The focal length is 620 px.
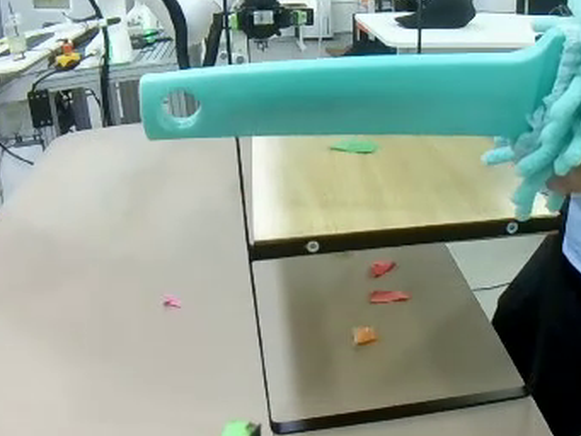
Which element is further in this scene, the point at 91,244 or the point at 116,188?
the point at 116,188

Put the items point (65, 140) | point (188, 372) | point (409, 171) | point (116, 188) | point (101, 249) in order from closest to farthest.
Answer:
point (409, 171) → point (188, 372) → point (101, 249) → point (116, 188) → point (65, 140)

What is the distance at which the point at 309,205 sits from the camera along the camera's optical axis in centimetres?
38.2

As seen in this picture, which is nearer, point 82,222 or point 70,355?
point 70,355

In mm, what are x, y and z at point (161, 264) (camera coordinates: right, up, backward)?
(-150, -52, -705)

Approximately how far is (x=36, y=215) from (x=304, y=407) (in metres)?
0.660

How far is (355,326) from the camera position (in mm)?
533

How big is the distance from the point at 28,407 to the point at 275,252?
1.030 ft

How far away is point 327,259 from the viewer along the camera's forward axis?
64.2 centimetres

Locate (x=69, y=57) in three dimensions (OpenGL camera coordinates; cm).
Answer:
(-86.8, 62.4, -226.6)

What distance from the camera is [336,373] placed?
1.571 feet

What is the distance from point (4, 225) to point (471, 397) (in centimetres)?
78.4

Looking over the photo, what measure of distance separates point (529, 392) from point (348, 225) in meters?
0.197

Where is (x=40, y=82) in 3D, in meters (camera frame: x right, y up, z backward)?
(-0.975, 0.525, -2.243)

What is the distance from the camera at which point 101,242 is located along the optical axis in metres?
0.795

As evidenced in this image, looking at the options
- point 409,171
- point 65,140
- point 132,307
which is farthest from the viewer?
point 65,140

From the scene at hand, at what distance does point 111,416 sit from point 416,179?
1.022 ft

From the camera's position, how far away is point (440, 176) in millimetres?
388

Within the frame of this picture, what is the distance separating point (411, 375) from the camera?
0.461 meters

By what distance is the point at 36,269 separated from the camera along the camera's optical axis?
0.764 m

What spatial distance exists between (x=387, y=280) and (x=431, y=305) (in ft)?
0.201

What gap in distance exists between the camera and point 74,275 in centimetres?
73.0

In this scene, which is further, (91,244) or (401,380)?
(91,244)
